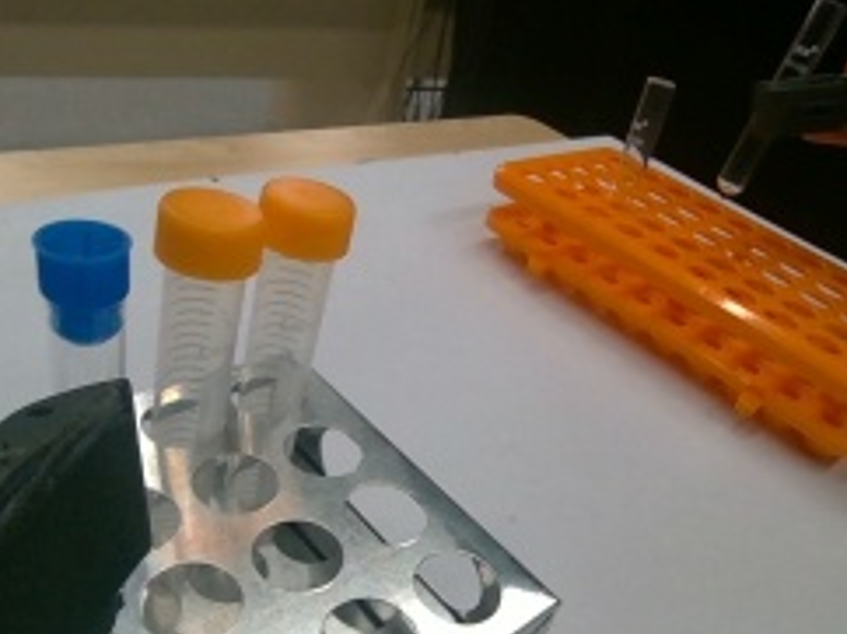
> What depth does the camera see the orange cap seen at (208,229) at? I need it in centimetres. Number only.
14.3
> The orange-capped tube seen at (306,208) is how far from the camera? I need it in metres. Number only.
0.159
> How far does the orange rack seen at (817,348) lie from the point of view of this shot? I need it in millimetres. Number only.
340
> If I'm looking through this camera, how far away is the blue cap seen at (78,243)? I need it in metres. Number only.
0.137
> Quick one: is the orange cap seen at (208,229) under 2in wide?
Yes.
